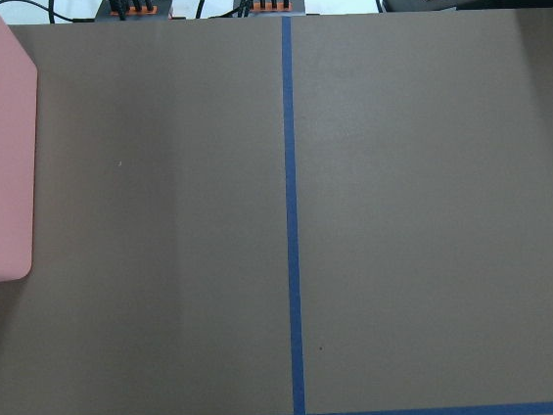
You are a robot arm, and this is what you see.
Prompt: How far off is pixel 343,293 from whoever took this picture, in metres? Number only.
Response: 0.405

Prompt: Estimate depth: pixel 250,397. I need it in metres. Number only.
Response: 0.382

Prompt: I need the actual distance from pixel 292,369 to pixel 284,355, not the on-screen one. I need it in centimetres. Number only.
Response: 1.3

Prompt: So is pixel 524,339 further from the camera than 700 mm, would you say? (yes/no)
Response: No

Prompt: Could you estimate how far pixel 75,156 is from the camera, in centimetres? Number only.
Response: 44.5

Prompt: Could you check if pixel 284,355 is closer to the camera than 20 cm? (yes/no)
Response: No

